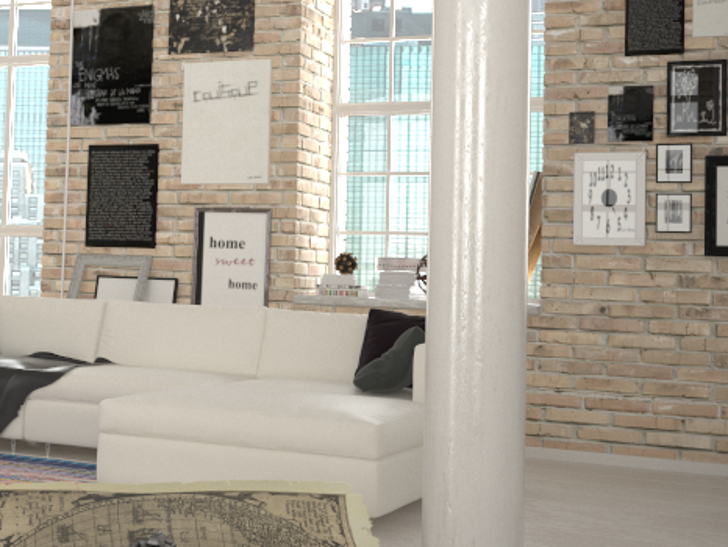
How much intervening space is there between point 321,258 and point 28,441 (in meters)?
2.52

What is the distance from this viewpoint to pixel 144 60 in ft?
29.5

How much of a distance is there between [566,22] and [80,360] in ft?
10.9

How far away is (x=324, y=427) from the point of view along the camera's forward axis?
5300 millimetres

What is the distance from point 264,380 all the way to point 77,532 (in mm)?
2324

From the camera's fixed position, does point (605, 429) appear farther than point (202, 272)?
No

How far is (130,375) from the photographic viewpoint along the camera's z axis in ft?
22.2

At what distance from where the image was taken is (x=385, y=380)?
646 cm

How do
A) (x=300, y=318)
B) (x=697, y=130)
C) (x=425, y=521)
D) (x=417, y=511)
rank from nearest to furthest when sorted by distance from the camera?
1. (x=425, y=521)
2. (x=417, y=511)
3. (x=300, y=318)
4. (x=697, y=130)

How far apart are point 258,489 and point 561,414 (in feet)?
12.3

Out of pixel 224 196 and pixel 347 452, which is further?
pixel 224 196

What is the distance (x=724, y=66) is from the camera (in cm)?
804

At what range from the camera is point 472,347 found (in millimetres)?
3532

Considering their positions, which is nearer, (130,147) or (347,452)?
(347,452)

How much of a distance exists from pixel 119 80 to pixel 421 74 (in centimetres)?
194

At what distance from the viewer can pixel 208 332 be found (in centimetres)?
742

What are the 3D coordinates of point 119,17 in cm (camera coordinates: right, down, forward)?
(-157, -168, 906)

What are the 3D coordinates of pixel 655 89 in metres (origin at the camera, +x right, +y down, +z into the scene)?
(1.54, -1.01, 8.15)

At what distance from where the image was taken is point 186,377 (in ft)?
22.2

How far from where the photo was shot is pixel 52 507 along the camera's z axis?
4.54 meters

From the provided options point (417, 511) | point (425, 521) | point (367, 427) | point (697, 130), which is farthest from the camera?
point (697, 130)

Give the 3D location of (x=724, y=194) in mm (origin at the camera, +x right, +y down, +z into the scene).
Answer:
(1848, -432, 8045)

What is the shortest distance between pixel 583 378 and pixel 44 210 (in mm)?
3560
